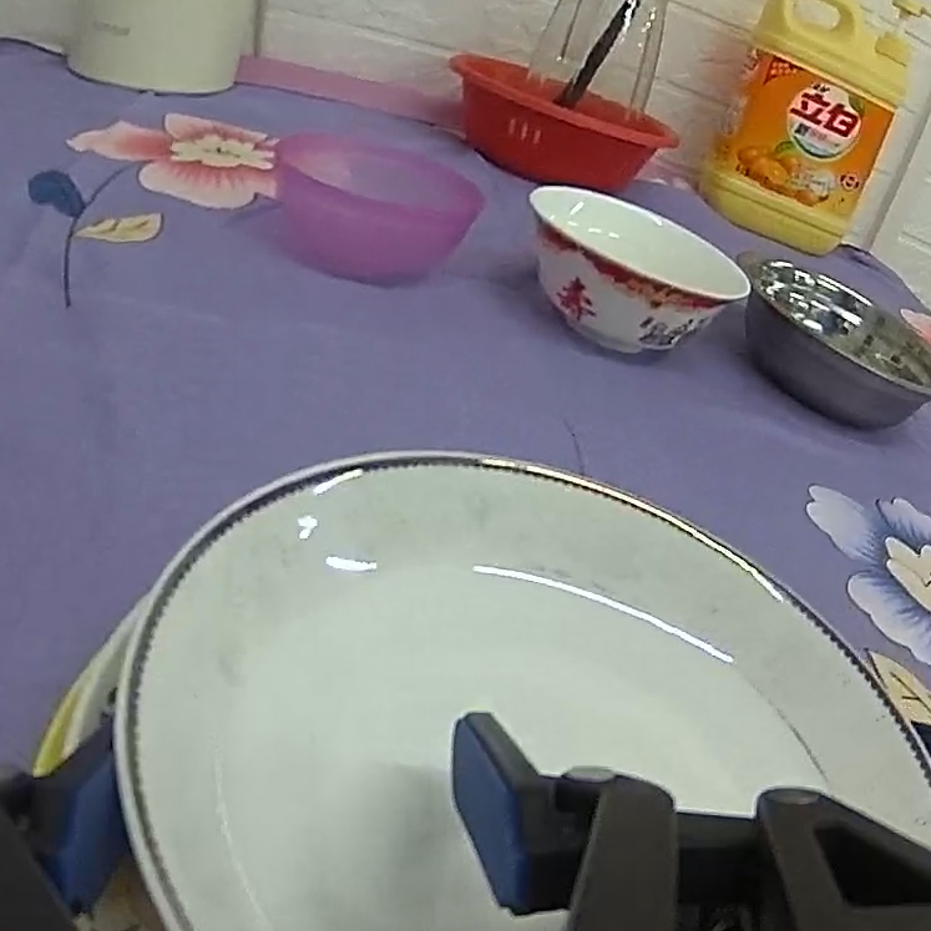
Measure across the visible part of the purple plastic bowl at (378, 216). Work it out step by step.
Actual size ≈ 8.5 cm
Edges: (278, 188), (463, 237)
Apparent size = √((463 - 278)² + (237 - 188)²) = 191 px
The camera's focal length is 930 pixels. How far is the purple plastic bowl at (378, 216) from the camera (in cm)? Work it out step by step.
Depth = focal length · actual size / apparent size = 930 · 8.5 / 191 = 41.4 cm
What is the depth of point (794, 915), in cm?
6.8
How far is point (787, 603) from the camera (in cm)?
20.3
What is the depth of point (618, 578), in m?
0.21
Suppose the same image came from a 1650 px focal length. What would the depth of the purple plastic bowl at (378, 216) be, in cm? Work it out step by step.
Depth = focal length · actual size / apparent size = 1650 · 8.5 / 191 = 73.4 cm
